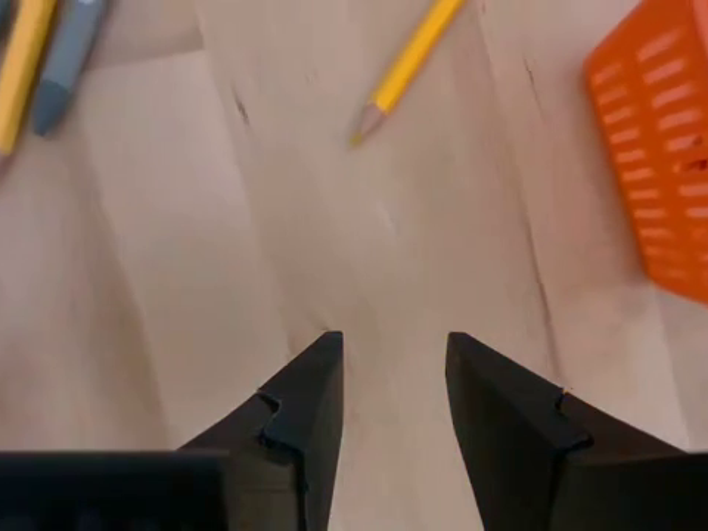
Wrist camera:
### which is nearer, the yellow pencil near 412,67 or the orange bin near 705,192
the orange bin

### What is the distance between the orange bin near 705,192 and the yellow pencil near 412,67, measured point to point? I need it in mm. A rough figure will do. Don't use digits.
ninety-three millimetres

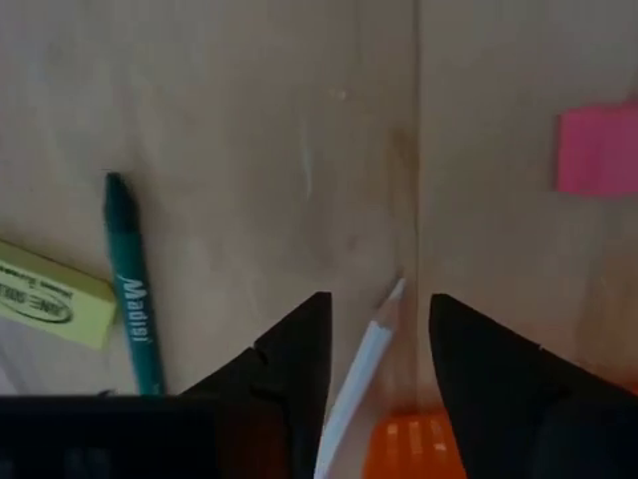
### What is the distance between the yellow eraser near 28,288 and the green crayon near 132,319, measured point to point? I need it in mm. A rough figure will do. Don't use digits.
thirty millimetres

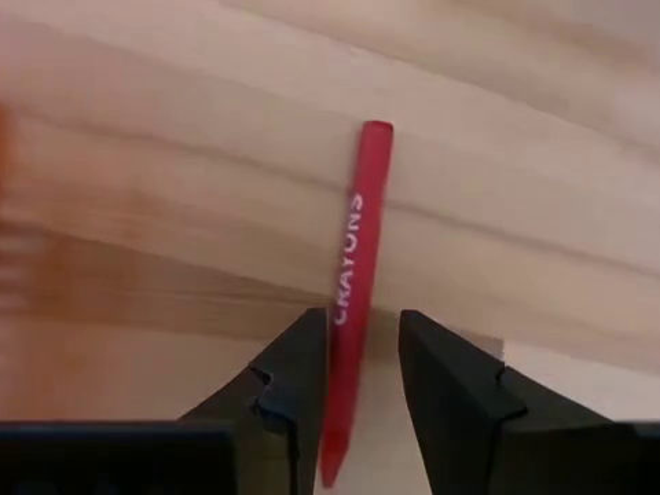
### What is the distance between the red crayon near 362,226 and the spot at 473,73, measured point to point? I need it in mm. A rough figure will do. Don't use digits.
fifty-three millimetres

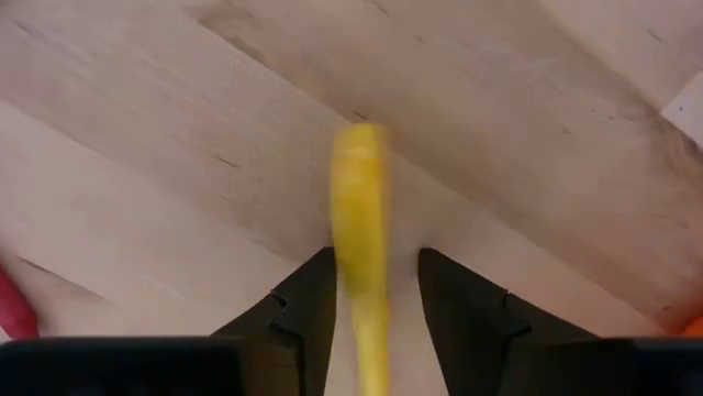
### What is the distance between the yellow stick near 360,221 and the spot at 487,292, measured point to point? I need it in mm. A rough figure will do. Don't use digits.
thirty-three millimetres

